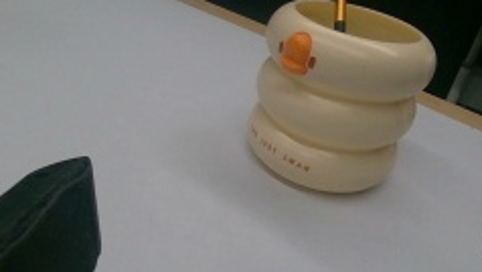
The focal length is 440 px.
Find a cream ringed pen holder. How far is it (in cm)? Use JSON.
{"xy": [341, 94], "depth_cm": 24.0}
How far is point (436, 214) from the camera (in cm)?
28.3
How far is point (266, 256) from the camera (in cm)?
22.4
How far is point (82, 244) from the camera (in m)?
0.08
